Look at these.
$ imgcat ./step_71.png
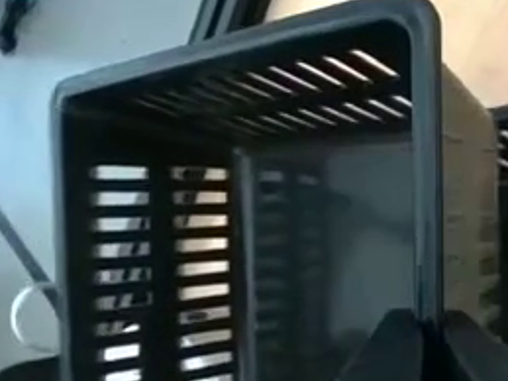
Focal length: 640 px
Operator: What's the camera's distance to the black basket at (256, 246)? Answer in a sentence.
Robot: The camera is 19.0 cm from the black basket at (256, 246).
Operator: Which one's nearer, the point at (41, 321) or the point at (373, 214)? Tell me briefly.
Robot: Looks like the point at (373, 214).
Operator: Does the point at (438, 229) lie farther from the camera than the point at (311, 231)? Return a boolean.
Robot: False
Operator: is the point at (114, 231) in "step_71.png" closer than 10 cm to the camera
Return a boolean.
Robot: False
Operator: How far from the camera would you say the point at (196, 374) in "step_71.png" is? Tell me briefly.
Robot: Depth: 18.6 cm.
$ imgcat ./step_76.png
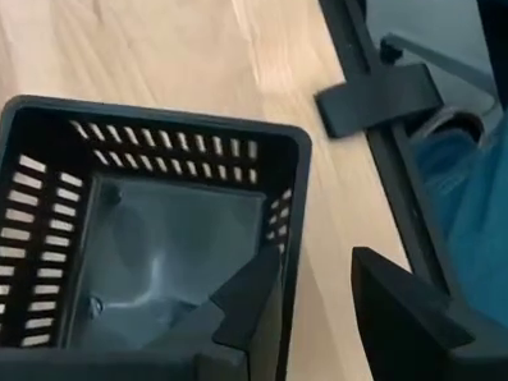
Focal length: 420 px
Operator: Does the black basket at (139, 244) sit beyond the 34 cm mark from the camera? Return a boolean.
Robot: False
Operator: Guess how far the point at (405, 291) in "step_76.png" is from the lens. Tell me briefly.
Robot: Roughly 7.6 cm from the viewpoint.
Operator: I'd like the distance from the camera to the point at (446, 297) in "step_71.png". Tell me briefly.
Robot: Roughly 9.6 cm from the viewpoint.
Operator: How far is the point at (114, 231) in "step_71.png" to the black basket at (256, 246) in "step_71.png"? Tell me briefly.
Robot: Roughly 4.0 cm.
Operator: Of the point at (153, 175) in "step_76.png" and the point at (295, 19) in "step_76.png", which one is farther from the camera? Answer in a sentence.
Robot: The farther one is the point at (295, 19) in "step_76.png".
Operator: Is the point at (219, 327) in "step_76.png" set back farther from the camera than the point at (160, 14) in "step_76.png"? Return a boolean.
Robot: False
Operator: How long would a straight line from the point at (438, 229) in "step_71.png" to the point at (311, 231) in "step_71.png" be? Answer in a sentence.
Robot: That's roughly 8.4 cm.
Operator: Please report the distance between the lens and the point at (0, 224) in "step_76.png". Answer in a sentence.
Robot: The camera is 15.0 cm from the point at (0, 224) in "step_76.png".
